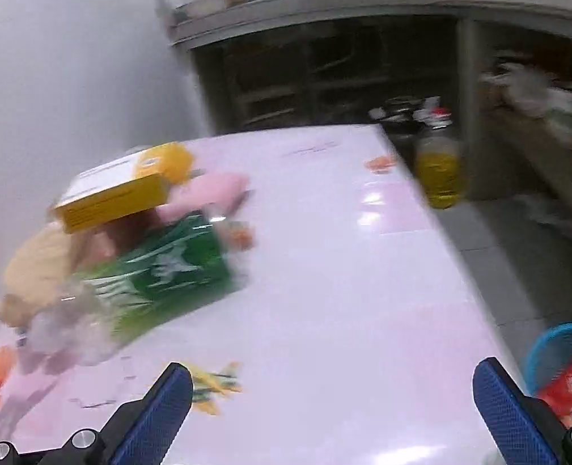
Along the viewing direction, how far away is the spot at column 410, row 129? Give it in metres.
approximately 1.17 m
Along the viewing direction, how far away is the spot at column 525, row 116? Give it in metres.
approximately 0.82 m
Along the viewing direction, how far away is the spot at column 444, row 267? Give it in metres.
approximately 0.28 m
